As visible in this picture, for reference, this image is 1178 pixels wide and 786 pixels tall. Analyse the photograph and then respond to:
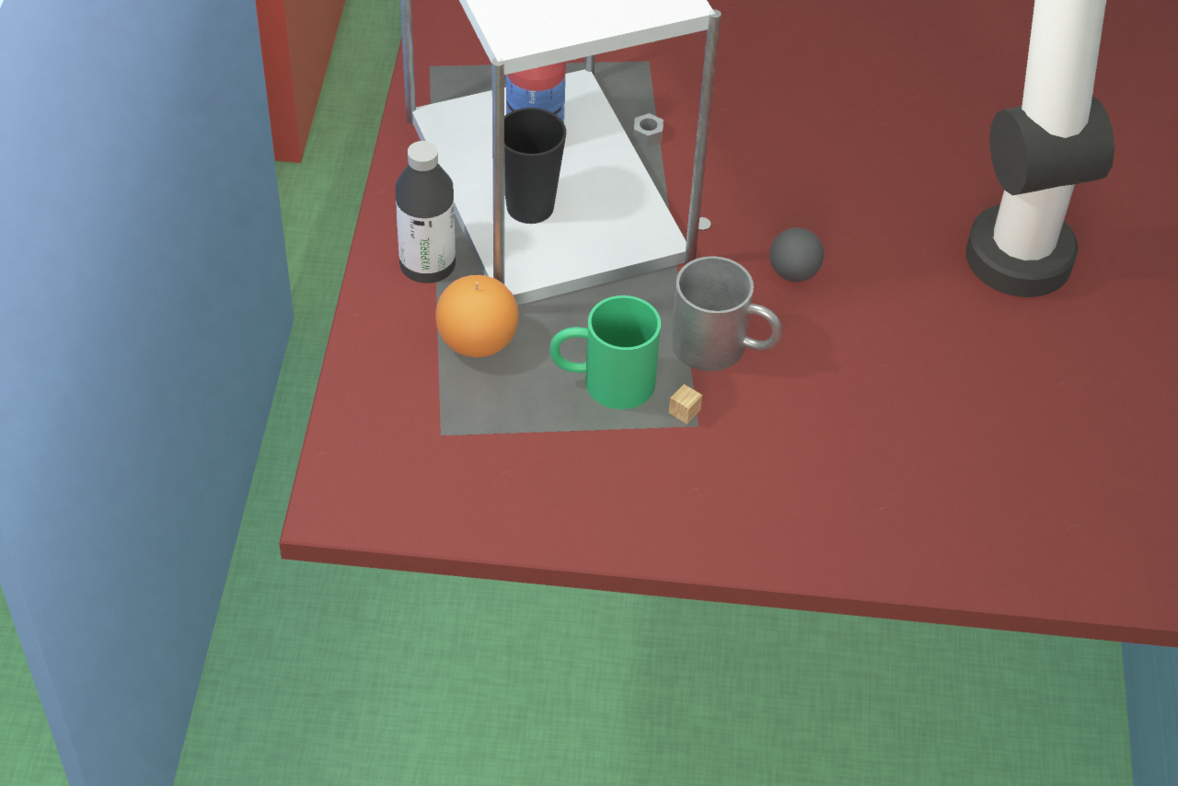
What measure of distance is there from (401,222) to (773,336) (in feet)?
1.30

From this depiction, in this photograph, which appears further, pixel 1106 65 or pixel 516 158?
pixel 1106 65

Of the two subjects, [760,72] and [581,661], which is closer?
[760,72]

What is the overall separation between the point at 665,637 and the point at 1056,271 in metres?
0.99

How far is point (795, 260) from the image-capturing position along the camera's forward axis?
206.6cm

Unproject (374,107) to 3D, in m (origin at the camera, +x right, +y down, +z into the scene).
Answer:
(-0.384, -0.510, 3.566)

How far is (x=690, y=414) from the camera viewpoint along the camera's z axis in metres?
1.97

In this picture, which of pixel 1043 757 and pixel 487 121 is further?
pixel 1043 757

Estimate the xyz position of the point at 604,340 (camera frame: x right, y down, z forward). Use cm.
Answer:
(1.5, -5.2, 200.3)

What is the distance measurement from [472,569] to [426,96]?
0.65m

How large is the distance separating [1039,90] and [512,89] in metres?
0.56

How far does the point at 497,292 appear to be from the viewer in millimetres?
1984

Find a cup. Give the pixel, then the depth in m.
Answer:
[532,163], 2.044 m

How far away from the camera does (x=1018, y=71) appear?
2.33m

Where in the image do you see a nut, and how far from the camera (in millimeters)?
(645,125), 2245 millimeters

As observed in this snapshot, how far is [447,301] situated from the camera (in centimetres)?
198.2

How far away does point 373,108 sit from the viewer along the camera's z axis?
356.4 cm

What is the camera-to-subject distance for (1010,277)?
2.08 m

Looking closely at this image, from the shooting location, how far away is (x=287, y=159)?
3.46 meters
